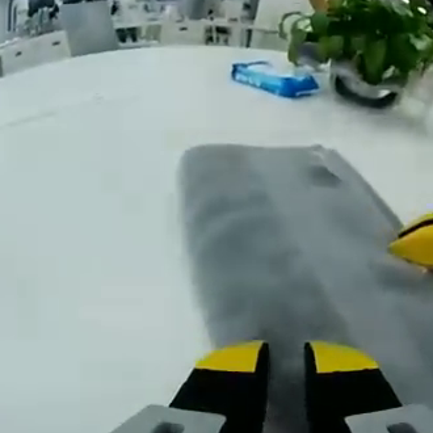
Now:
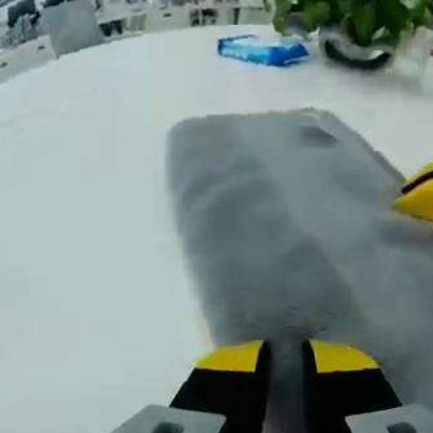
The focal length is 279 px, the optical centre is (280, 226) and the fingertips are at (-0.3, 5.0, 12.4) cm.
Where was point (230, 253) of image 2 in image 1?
[237, 276]
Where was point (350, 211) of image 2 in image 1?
[349, 251]
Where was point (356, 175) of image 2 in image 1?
[357, 217]
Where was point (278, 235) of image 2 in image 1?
[281, 269]
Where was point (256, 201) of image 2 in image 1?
[265, 234]
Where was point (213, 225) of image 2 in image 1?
[223, 248]
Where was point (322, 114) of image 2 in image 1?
[329, 154]
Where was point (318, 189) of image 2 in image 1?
[321, 228]
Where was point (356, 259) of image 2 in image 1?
[353, 297]
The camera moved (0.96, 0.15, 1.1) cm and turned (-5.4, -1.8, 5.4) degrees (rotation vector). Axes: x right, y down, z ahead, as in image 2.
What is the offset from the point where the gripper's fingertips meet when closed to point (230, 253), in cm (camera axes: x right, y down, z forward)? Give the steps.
Same point in image 1: (237, 276)
Lens distortion: small
Without the rotation = (237, 276) rotated by (5.4, 1.8, -5.4) degrees = (250, 252)
Disparity in x = 250 - 230 = 20 px
Pixels from centre = 250 - 280 = -30 px
Depth = (focal length * move right - pixels from centre * move ahead) / disparity = (279 * 0.96 - (-30) * 1.1) / 20 = (267.84 - (-33)) / 20 = 300.84 / 20 = 15.0 cm
Right of the camera = (x - centre x) * depth / focal length = (230 - 280) * 15.0 / 279 = -2.7 cm
Down from the camera = (y - centre y) * depth / focal length = (253 - 226) * 15.0 / 279 = 1.5 cm
From the fingertips = (right, down, depth) - fingertips = (-2.7, 1.5, 15.0) - (-0.3, 5.0, 12.4) = (-2.4, -3.5, 2.6) cm
Between the fingers? no
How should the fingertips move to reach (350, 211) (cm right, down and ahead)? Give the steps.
Same point in image 1: (349, 251)
Lens distortion: small
Without the rotation = (349, 251) rotated by (5.4, 1.8, -5.4) degrees = (359, 218)
Disparity in x = 359 - 350 = 9 px, too small to triangulate
Depth by eye ~ 18.6 cm
Right of the camera = (x - centre x) * depth / focal length = (350 - 280) * 18.6 / 279 = 4.7 cm
Down from the camera = (y - centre y) * depth / focal length = (211 - 226) * 18.6 / 279 = -1.0 cm
From the fingertips = (right, down, depth) - fingertips = (4.7, -1.0, 18.6) - (-0.3, 5.0, 12.4) = (5.0, -6.0, 6.2) cm
Between the fingers? no
